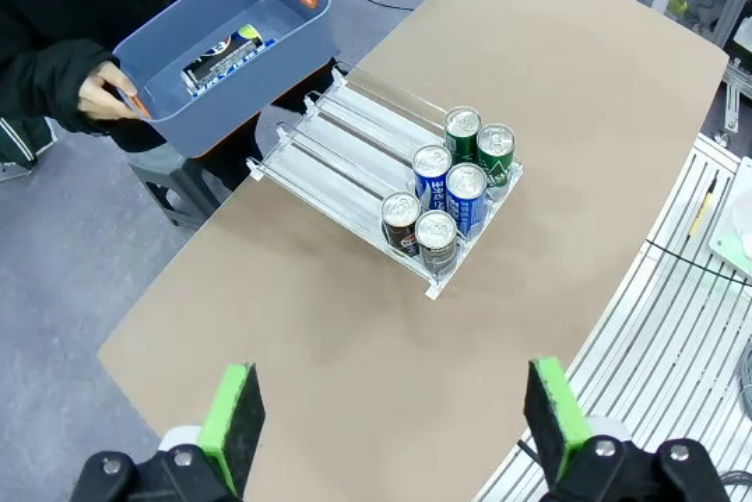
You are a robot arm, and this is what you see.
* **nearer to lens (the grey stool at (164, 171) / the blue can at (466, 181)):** The blue can.
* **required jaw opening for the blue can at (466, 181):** 5 cm.
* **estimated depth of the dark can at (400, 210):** 64 cm.
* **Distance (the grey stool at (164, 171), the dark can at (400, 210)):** 109 cm.
